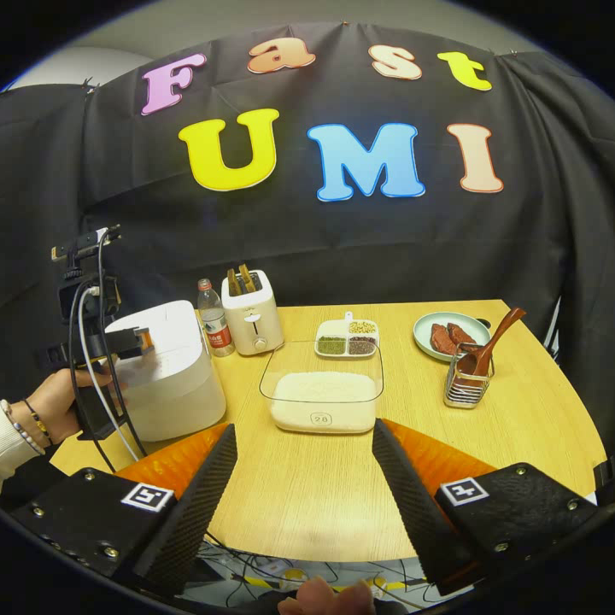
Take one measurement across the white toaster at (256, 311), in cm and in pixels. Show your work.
Real size ~ 11.9 cm
Edge pixels: (226, 318), (276, 307)
Size in the image = sqrt((276 - 226)**2 + (318 - 307)**2) = 51 px
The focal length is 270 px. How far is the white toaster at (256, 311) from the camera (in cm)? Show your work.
Depth = focal length * real size / size in the image = 270 * 11.9 / 51 = 63.0 cm
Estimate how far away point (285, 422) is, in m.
0.43
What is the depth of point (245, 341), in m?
0.64
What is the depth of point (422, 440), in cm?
11.2
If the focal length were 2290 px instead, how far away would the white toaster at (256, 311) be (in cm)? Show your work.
Depth = focal length * real size / size in the image = 2290 * 11.9 / 51 = 534.3 cm
